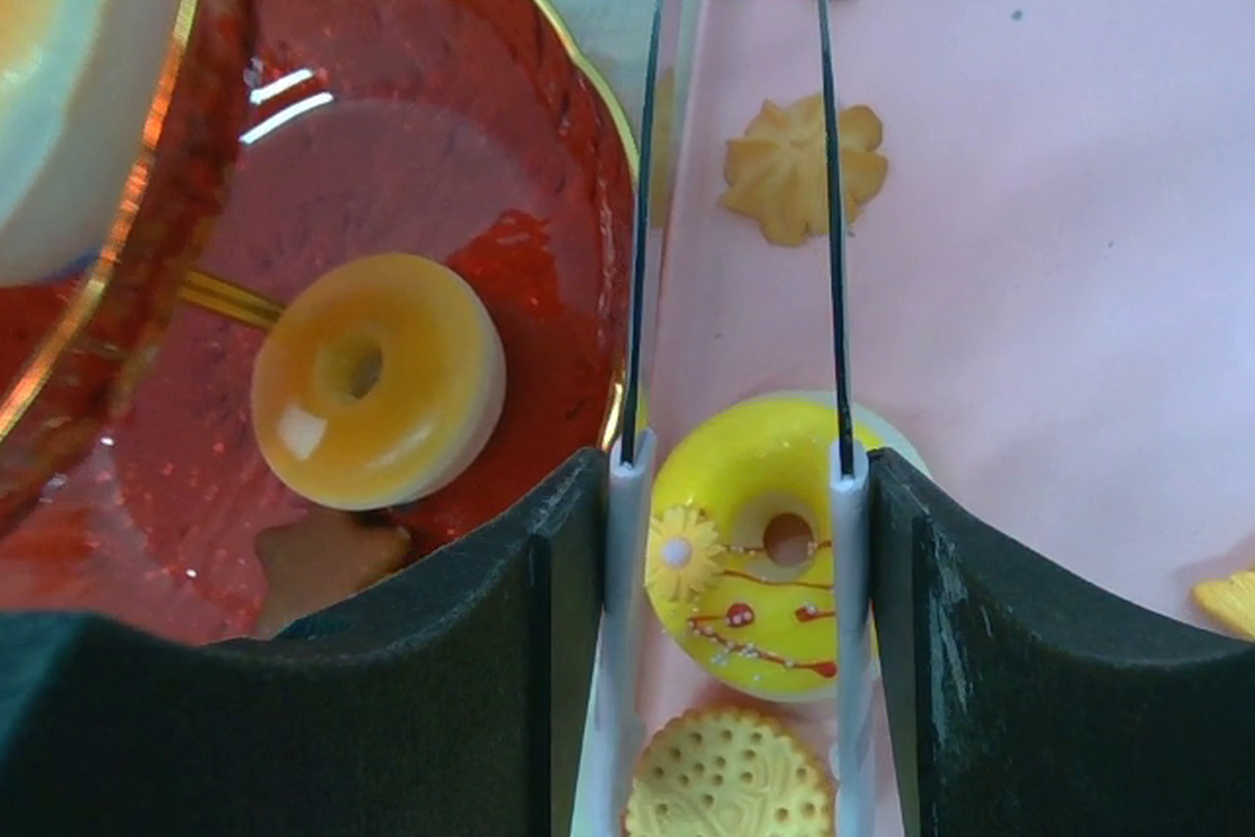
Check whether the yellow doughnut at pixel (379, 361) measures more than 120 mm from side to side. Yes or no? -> no
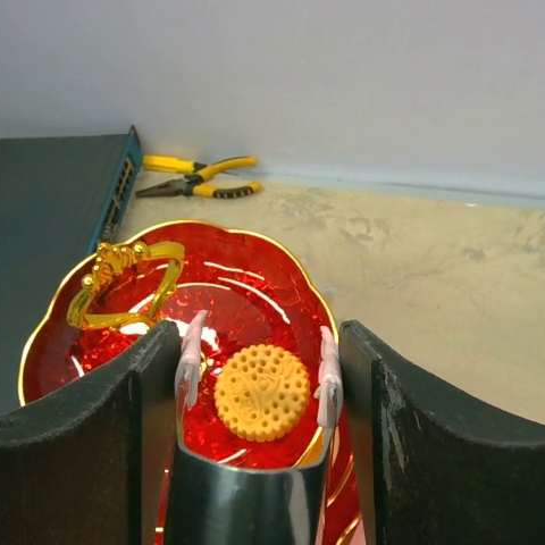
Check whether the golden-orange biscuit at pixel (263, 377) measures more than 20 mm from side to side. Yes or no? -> yes
